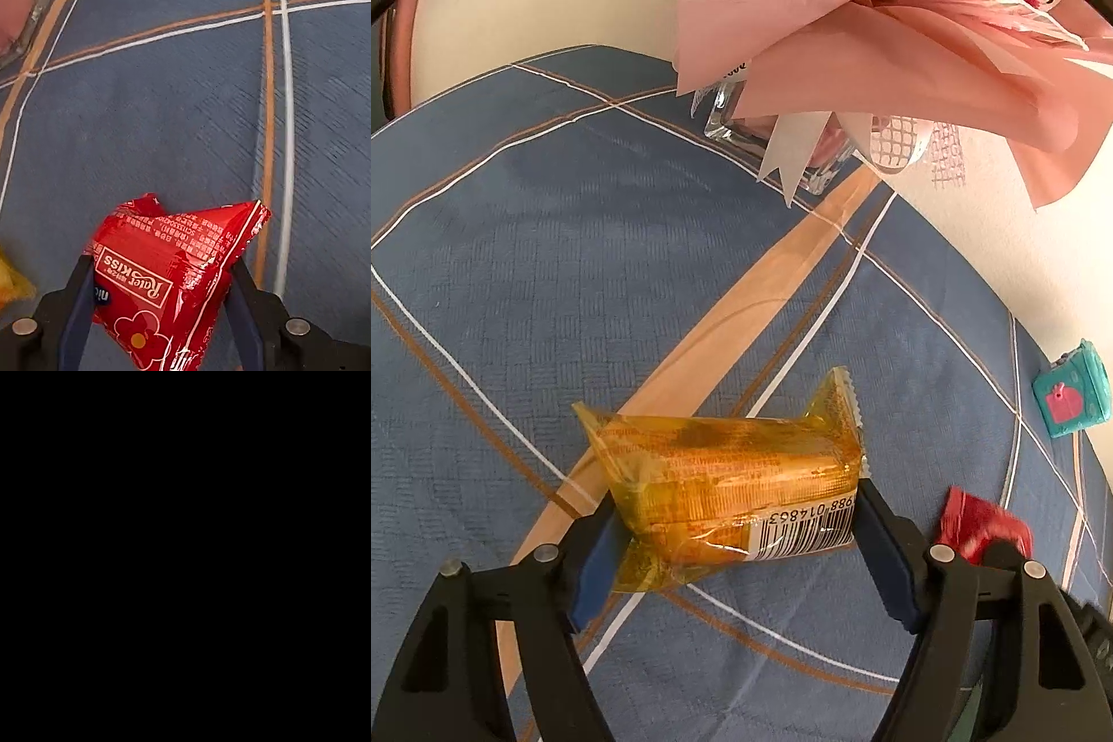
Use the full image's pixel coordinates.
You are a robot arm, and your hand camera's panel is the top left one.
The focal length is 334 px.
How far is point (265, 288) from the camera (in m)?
0.125
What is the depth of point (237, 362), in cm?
11.9
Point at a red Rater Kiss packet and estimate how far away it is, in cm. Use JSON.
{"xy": [167, 281], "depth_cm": 9.5}
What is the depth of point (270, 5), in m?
0.171
